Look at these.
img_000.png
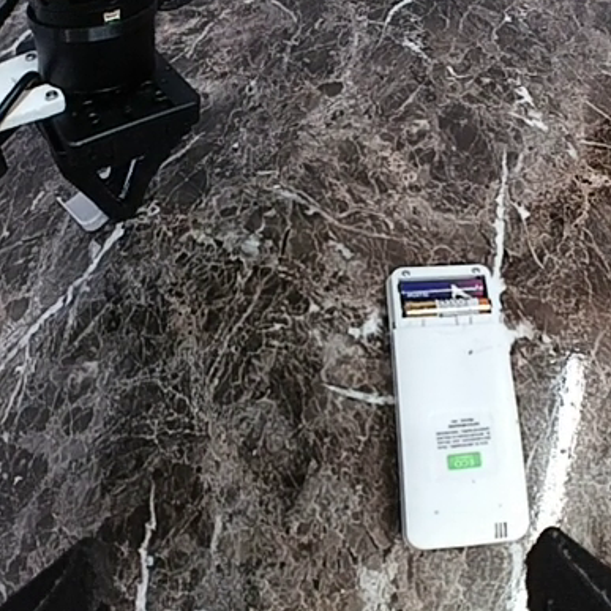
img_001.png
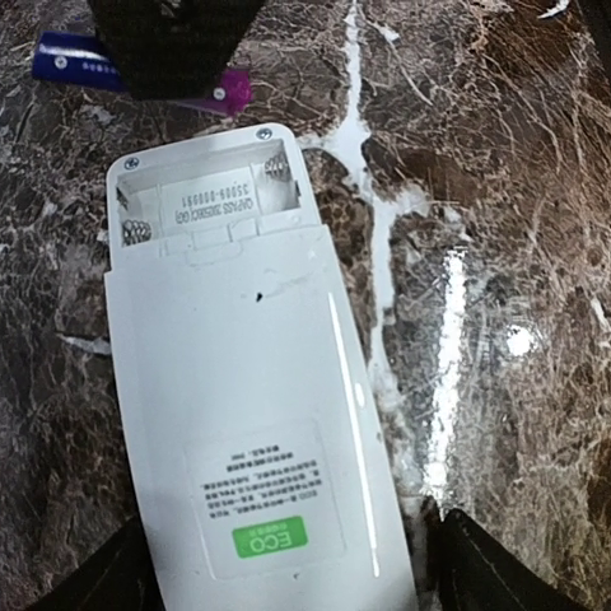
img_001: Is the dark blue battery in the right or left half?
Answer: left
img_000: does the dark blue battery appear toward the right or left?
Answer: right
